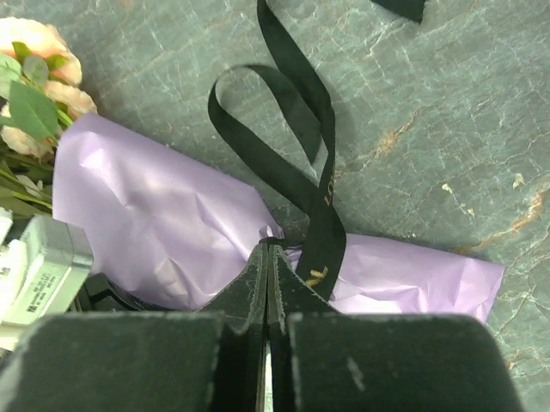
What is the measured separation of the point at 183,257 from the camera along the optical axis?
9.60 inches

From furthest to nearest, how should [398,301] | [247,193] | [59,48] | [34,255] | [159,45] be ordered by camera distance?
[159,45], [59,48], [247,193], [398,301], [34,255]

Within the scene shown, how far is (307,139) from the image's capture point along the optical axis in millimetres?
281

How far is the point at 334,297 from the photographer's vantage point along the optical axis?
0.764ft

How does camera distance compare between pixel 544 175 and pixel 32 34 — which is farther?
pixel 32 34

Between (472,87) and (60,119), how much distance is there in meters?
0.328

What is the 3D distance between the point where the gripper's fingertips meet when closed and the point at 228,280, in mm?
102

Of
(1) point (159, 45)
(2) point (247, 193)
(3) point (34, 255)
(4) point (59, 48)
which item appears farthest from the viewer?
(1) point (159, 45)

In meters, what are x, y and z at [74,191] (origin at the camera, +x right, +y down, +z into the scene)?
(-0.146, -0.011, 0.244)

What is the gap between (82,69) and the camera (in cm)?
33.9

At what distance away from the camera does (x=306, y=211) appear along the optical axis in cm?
27.9

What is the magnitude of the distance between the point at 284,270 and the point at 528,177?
0.227m

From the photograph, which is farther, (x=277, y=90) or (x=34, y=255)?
(x=277, y=90)

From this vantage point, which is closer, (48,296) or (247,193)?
(48,296)

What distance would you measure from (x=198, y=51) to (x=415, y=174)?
0.219 metres

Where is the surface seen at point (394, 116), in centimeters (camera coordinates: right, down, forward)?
(9.5, -7.1, 26.4)

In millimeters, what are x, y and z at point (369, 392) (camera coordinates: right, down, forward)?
(8, 16, 29)

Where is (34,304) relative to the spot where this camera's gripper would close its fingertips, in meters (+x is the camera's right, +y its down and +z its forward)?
(-0.107, 0.024, 0.003)

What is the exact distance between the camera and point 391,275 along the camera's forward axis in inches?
9.11

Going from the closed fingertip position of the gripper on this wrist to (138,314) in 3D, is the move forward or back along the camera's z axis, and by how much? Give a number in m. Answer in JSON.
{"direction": "back", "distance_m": 0.114}

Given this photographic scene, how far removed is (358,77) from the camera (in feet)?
0.887

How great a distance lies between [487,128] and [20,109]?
1.160ft

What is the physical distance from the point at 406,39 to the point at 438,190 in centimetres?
12.1

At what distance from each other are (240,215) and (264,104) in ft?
0.350

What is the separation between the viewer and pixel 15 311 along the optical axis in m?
0.148

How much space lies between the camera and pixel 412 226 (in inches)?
10.23

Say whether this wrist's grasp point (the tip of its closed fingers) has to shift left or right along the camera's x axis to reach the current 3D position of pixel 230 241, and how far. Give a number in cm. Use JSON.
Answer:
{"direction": "left", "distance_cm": 2.9}
